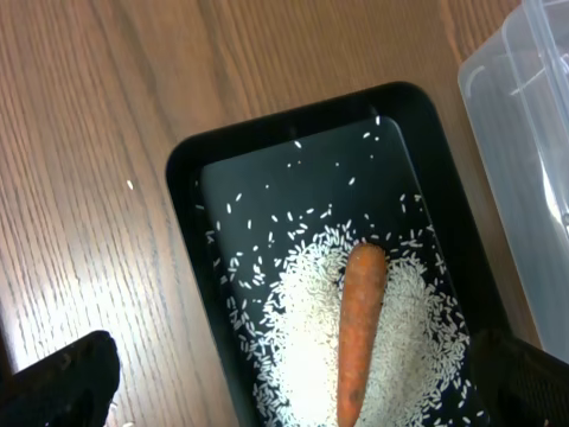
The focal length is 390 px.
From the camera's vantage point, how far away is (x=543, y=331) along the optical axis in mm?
285

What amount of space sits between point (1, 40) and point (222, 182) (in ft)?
0.61

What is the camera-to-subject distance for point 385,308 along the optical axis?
282 millimetres

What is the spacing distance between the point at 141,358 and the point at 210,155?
0.485 ft

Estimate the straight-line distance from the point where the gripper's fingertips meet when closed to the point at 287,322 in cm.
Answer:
18.4

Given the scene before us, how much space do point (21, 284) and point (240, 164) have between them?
0.17 m

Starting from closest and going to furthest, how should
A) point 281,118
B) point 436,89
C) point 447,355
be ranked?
point 281,118 → point 447,355 → point 436,89

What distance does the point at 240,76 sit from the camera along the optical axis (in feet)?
0.95

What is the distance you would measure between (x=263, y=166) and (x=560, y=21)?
0.757 feet

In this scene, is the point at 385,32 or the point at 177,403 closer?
the point at 177,403

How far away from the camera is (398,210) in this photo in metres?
0.29

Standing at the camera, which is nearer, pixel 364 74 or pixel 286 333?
pixel 286 333

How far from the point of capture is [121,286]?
0.880ft

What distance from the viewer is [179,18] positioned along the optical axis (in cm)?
29.1

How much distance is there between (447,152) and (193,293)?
202 mm

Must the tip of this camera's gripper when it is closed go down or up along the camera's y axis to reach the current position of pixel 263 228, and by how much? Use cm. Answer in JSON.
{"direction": "up", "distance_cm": 2.3}

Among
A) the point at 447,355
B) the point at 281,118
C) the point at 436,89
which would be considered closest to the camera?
the point at 281,118

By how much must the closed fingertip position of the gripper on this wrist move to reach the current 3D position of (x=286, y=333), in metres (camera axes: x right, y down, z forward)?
(0.000, 0.051, 0.178)

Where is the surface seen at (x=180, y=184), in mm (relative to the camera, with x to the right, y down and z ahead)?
(-70, -20, 263)

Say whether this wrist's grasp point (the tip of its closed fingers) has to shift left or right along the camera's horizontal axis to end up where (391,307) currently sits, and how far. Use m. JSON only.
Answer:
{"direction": "right", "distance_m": 0.078}

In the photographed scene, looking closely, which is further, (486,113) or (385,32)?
(385,32)

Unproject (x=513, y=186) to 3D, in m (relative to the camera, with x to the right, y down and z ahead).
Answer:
(0.165, -0.019, 0.272)

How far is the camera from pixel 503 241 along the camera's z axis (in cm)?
29.7

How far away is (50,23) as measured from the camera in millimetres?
282

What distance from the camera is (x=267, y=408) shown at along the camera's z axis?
0.878 ft

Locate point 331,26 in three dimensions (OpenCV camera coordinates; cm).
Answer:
(3.7, -14.7, 30.1)

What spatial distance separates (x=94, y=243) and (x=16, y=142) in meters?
0.09
